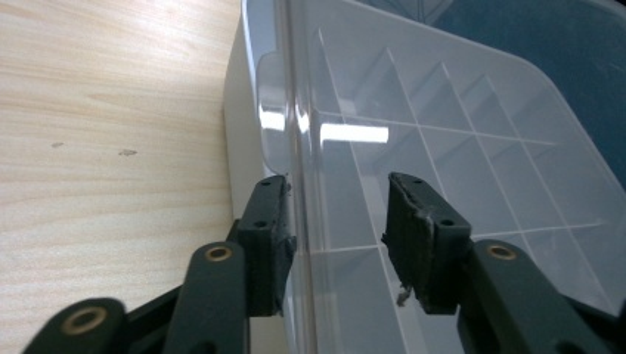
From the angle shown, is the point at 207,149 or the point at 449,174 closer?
the point at 207,149

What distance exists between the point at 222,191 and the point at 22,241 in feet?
0.313

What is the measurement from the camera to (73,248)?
0.151 m

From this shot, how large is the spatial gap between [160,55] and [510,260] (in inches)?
9.47

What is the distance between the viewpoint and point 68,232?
153 millimetres

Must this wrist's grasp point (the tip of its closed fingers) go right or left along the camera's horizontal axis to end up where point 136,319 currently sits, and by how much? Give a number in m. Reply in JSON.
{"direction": "left", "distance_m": 0.043}

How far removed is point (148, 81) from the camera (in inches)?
8.27

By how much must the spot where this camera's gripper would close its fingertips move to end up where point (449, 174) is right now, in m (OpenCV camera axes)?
(0.100, -0.008, 0.142)

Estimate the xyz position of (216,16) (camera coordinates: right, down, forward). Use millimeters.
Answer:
(-80, -135, 269)

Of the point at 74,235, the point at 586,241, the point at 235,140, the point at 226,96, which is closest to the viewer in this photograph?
the point at 74,235

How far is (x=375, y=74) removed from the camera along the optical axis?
237 millimetres

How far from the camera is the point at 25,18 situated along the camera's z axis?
19.2 cm

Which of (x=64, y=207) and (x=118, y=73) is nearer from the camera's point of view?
(x=64, y=207)

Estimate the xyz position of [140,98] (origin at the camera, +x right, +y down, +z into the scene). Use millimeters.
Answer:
(-108, -50, 202)

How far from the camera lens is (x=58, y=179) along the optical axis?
0.529 feet

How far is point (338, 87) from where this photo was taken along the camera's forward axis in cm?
22.5

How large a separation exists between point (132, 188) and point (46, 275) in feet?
0.178

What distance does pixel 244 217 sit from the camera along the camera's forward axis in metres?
0.077

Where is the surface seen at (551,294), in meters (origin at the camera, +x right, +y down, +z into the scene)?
(0.042, 0.021, 0.055)

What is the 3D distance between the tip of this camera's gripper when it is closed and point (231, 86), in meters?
0.120

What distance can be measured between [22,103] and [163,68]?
0.081m

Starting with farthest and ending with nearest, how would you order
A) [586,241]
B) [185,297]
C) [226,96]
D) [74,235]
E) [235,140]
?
[586,241] → [226,96] → [235,140] → [74,235] → [185,297]

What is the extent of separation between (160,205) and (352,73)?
0.154m

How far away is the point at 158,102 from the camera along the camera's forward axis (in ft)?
0.677

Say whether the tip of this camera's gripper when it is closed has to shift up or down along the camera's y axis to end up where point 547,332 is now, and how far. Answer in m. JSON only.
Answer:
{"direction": "down", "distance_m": 0.017}

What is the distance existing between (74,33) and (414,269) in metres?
0.243

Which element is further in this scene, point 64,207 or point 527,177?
point 527,177
